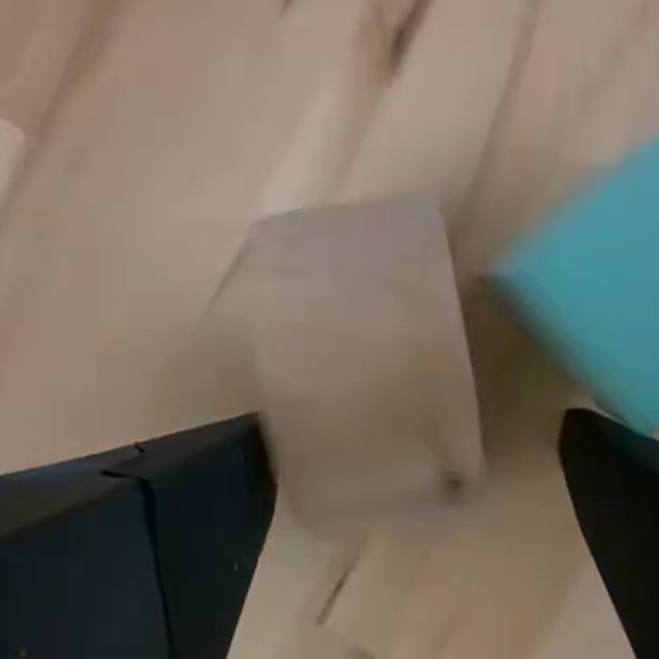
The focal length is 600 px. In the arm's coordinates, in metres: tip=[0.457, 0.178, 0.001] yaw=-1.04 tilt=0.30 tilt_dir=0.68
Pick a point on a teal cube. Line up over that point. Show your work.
Teal cube: pixel (650, 290)
Spot straight below the gripper: (421, 439)
Gap right in the image ≈ 0.029 m
Gap up in the image ≈ 0.026 m
Image right, in the arm's axes = (cos(yaw), sin(yaw)) = (cos(-1.04), sin(-1.04)) = (0.506, -0.862)
Image up, in the arm's axes = (-sin(yaw), cos(yaw)) = (0.862, 0.506)
Move = gap right * image right + gap up * image up = 0.029 * (0.506, -0.862) + 0.026 * (0.862, 0.506) = (0.037, -0.012) m
New position = tip + move = (0.457, 0.178) + (0.037, -0.012) = (0.494, 0.166) m
Distance to move = sqrt(0.037^2 + (-0.012)^2) = 0.039 m
Already lined up (within 0.02 m)? 0.039 >= 0.02, so no
